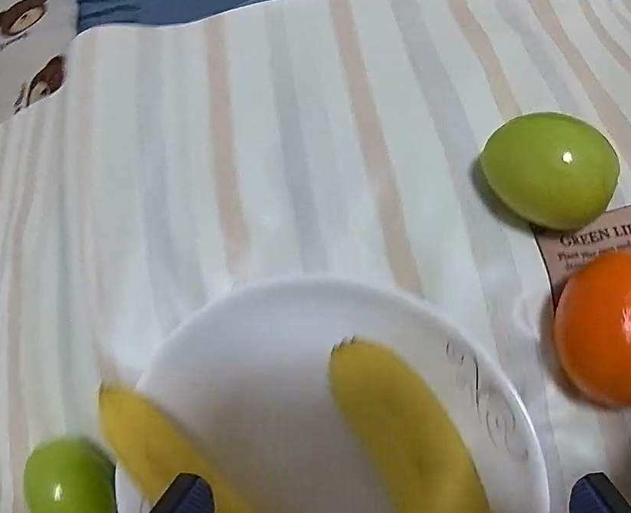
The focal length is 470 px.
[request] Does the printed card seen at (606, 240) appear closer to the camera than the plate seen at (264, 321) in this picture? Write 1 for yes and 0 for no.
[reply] 1
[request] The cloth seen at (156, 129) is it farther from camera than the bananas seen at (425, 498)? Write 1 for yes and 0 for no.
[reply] 1
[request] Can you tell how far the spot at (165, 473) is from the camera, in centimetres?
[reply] ~17.9 cm
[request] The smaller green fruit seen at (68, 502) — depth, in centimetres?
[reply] ~17.7 cm
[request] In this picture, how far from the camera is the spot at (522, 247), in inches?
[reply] ~7.2 in
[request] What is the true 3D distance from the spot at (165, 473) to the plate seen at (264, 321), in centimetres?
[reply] ~8.0 cm
